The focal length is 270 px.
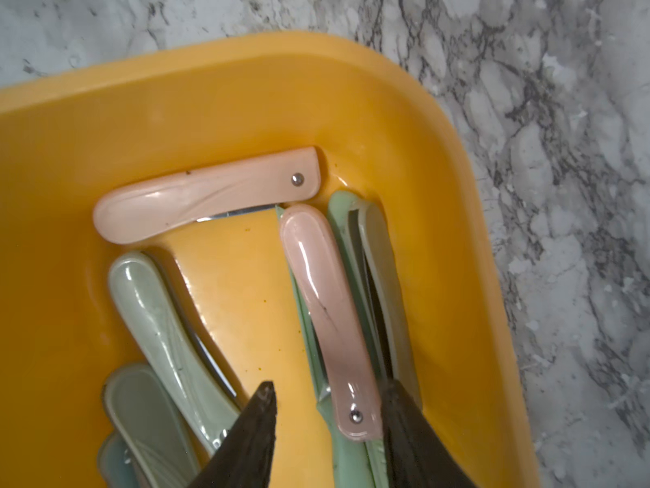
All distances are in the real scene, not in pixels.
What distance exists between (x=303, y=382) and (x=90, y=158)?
123 mm

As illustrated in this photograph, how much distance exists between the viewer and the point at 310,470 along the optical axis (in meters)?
0.138

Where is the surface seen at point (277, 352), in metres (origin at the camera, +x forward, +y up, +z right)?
(0.134, -0.049, -0.023)

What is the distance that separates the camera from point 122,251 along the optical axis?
0.122 m

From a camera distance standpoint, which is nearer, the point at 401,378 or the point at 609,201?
the point at 401,378

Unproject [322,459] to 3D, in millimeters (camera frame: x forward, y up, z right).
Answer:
(138, -101, -1)

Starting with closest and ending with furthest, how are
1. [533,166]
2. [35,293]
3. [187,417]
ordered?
1. [35,293]
2. [187,417]
3. [533,166]

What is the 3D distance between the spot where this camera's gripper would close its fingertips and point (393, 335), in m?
0.041

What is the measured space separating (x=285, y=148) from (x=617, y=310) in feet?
0.650

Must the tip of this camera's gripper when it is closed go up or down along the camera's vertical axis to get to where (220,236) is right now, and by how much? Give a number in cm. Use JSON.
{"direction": "up", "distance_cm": 5.4}

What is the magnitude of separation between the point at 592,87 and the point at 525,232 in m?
0.082

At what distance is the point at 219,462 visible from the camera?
0.203ft

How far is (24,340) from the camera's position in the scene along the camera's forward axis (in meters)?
0.098

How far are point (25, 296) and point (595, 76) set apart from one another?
279 mm

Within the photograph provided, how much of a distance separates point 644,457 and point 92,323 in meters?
0.300

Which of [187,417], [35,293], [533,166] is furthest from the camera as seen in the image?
[533,166]

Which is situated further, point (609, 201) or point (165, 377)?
point (609, 201)

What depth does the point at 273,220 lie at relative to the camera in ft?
0.430

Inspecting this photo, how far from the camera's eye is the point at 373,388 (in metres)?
0.114

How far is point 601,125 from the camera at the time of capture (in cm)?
14.9

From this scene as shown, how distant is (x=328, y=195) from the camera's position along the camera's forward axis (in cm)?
12.9

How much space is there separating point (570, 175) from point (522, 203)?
0.031 metres

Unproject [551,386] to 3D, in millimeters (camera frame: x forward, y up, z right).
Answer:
(152, -73, 125)

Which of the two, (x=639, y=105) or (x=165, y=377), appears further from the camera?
(x=639, y=105)

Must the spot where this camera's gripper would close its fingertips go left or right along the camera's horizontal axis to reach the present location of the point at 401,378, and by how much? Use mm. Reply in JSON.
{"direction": "right", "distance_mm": 33}

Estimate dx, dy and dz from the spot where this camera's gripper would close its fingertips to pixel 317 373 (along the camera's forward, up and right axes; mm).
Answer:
(31, -5, -3)

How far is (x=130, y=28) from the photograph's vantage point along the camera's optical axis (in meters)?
0.125
